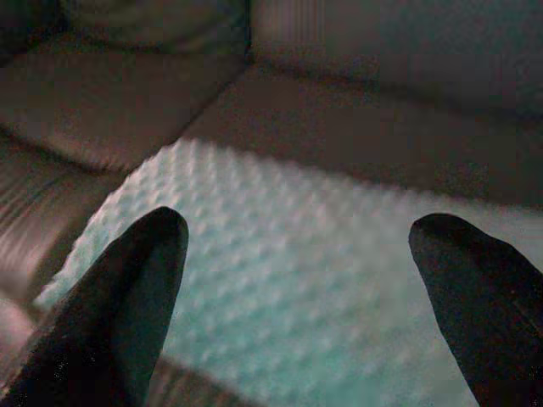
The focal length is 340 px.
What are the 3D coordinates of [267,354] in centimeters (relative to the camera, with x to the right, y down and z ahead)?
(-0.2, 9.8, 21.4)

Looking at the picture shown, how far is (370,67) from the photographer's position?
1.461 feet

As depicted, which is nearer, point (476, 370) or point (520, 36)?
point (476, 370)

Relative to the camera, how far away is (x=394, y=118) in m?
0.408

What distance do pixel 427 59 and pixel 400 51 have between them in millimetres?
33

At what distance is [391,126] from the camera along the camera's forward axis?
1.313 ft

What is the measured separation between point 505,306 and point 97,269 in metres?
0.081

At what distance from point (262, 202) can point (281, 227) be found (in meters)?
0.033

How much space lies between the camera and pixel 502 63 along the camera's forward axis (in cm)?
36.6

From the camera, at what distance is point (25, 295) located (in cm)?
41.7

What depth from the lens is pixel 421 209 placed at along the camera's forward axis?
9.44 inches

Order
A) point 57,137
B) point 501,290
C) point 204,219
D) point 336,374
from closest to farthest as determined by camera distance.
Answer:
point 501,290, point 336,374, point 204,219, point 57,137

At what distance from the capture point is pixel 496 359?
0.225 feet

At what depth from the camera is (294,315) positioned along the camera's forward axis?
0.213m

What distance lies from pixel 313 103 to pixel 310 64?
0.080 m

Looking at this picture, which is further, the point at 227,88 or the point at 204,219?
the point at 227,88

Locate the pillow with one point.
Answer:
(288, 297)

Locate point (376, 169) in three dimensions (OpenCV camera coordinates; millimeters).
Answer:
(113, -32, 363)
